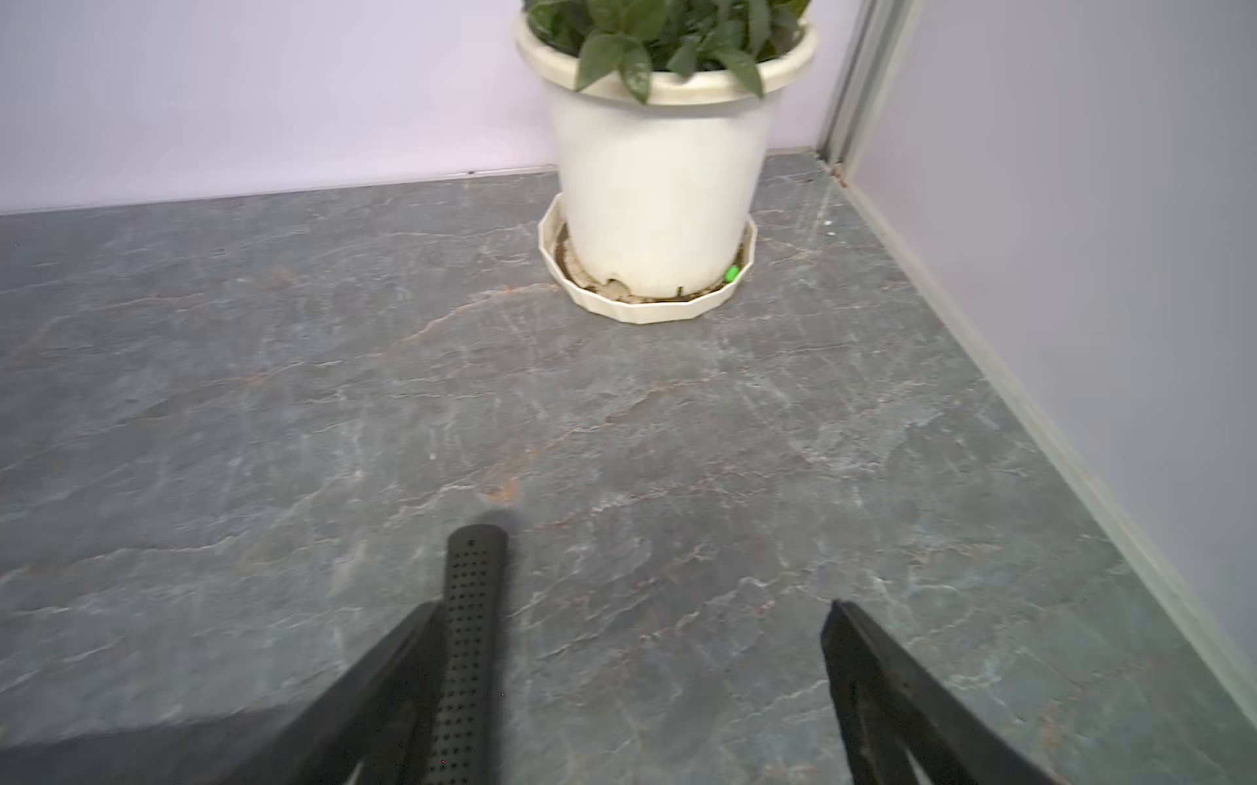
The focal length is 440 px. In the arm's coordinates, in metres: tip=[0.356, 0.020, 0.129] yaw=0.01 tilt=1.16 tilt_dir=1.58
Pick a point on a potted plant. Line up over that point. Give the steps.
Potted plant: at (665, 77)
Going straight down, the gripper lands at: (635, 702)
Offset right in the image: about 0.013 m
Offset up in the image: about 0.198 m
Image right, in the arm's axes = (cos(yaw), sin(yaw)) = (cos(0.01), sin(0.01)) = (1.000, 0.010)
Image up, in the arm's axes = (-sin(yaw), cos(yaw)) = (-0.010, 1.000)
Move = offset right * image right + offset up * image up = 0.013 * (1.000, 0.010) + 0.198 * (-0.010, 1.000) = (0.011, 0.198) m
Target = tip + move = (0.356, 0.020) + (0.011, 0.198) = (0.367, 0.218) m
Distance to move = sqrt(0.011^2 + 0.198^2) = 0.198 m
Already lined up (within 0.02 m)? 0.198 >= 0.02, so no
